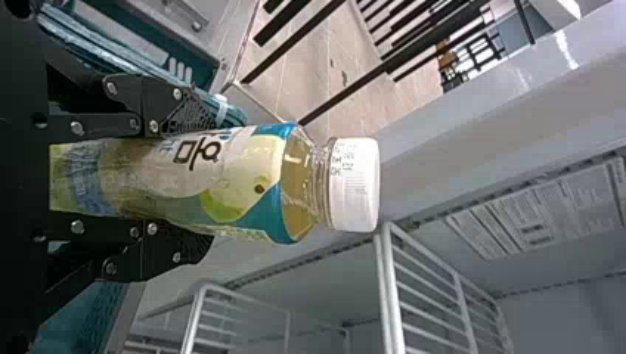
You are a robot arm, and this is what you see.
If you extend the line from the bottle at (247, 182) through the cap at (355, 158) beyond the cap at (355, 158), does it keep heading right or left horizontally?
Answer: right
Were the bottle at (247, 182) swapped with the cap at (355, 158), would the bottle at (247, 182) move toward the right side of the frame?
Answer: yes
